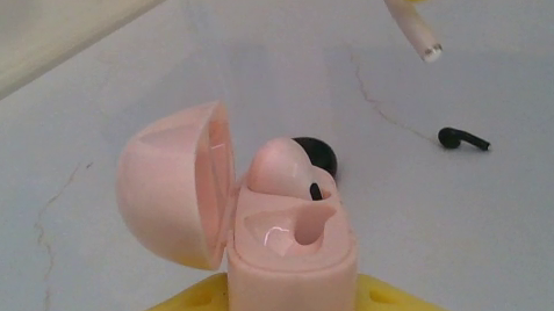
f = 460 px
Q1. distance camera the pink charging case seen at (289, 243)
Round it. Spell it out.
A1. eight centimetres

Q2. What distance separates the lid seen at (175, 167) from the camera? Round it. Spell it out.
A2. seven centimetres

